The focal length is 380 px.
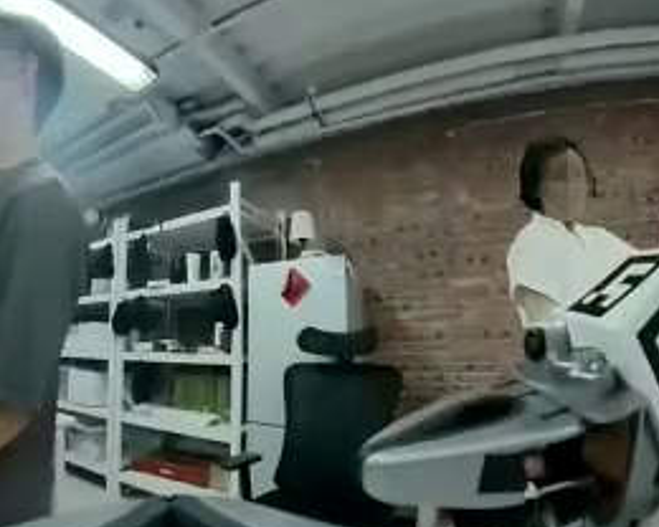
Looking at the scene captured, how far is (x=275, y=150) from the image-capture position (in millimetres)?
2917

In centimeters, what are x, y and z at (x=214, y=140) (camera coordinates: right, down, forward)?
(-81.1, -94.7, 277.1)

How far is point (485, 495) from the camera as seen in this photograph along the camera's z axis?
15.7 centimetres

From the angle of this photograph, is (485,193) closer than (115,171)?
Yes

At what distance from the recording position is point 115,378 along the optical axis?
86.77 inches

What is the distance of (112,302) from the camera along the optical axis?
2.314 m

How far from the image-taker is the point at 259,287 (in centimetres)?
204.1

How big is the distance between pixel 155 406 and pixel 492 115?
292.2 cm

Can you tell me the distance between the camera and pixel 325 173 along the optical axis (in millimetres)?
2769

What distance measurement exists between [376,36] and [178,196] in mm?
1964

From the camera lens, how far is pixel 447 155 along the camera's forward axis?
252.6 centimetres

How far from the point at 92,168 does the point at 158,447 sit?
7.979 feet

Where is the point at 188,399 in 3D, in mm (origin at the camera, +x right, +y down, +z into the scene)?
(-874, 894, 2282)

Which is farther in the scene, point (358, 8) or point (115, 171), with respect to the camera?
point (115, 171)

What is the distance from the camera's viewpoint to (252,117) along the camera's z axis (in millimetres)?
2647

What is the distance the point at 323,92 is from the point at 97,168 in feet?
6.374

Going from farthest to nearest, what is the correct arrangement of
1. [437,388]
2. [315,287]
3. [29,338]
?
[437,388]
[315,287]
[29,338]

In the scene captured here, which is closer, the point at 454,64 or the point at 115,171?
the point at 454,64

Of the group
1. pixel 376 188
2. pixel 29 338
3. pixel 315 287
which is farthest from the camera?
pixel 376 188

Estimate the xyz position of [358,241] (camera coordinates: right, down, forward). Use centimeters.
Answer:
(19.0, -14.0, 260.9)

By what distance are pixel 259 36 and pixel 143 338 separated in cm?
215.5

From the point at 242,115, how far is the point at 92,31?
1250 millimetres

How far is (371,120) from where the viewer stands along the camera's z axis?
2558 millimetres
